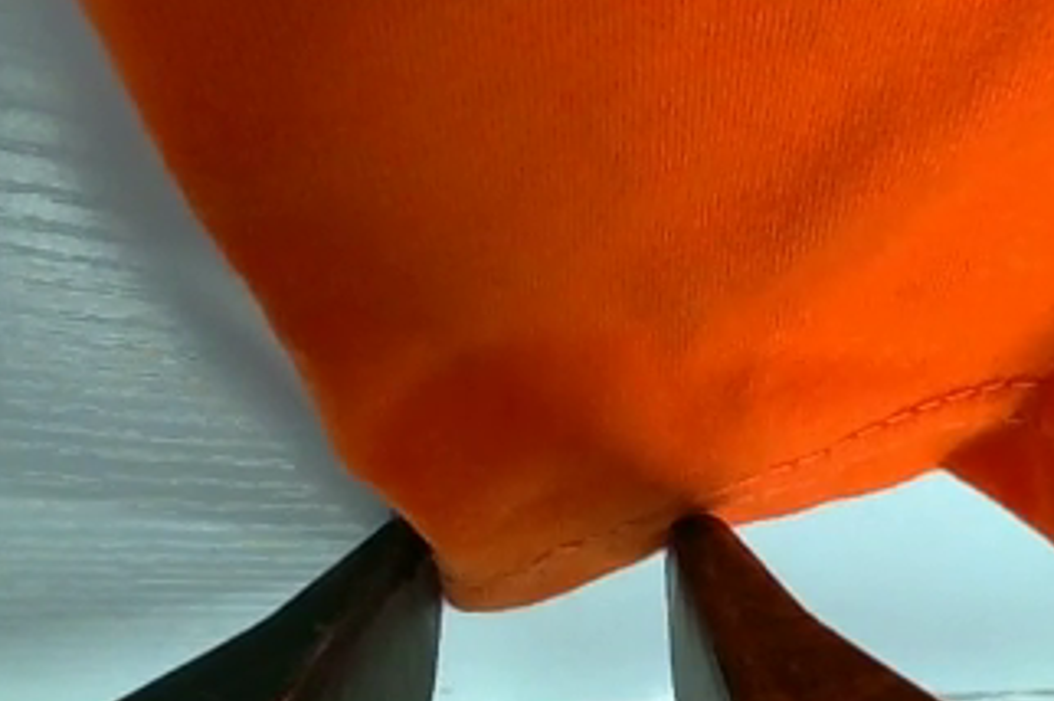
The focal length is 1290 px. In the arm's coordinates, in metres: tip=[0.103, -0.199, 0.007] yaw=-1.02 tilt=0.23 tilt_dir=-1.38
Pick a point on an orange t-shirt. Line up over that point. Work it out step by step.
Orange t-shirt: at (754, 50)
Where the gripper would land: (541, 534)
Offset right in the image ≈ 0.016 m
Offset up in the image ≈ 0.072 m
Image right, in the arm's axes = (cos(yaw), sin(yaw)) = (cos(-1.02), sin(-1.02)) = (0.523, -0.852)
Image up, in the arm's axes = (-sin(yaw), cos(yaw)) = (0.852, 0.523)
Move = offset right × image right + offset up × image up = 0.016 × (0.523, -0.852) + 0.072 × (0.852, 0.523) = (0.070, 0.024) m
New position = tip + move = (0.103, -0.199) + (0.070, 0.024) = (0.173, -0.175) m
Length of the move = √(0.070² + 0.024²) = 0.074 m
Lined up already (within 0.02 m)? 0.074 ≥ 0.02, so no
